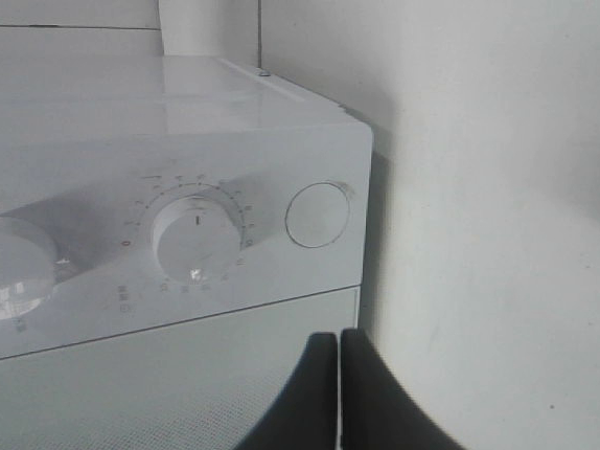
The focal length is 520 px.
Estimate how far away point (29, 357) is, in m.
0.234
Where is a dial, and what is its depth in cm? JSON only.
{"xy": [195, 241], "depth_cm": 22.7}
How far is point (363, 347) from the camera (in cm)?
10.8
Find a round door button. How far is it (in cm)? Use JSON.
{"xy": [317, 215], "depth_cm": 26.4}
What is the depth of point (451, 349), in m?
0.245
